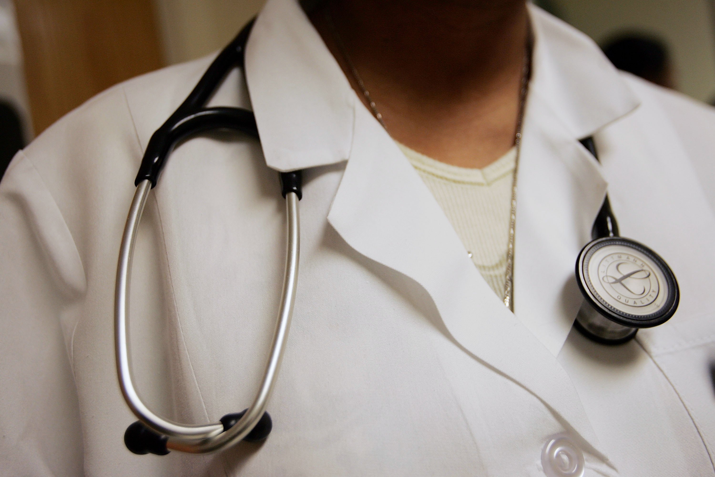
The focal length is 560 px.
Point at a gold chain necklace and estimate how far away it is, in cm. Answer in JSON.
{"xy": [517, 143], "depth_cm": 26.1}
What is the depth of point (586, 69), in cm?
27.7
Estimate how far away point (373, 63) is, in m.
0.260
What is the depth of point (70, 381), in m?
0.216
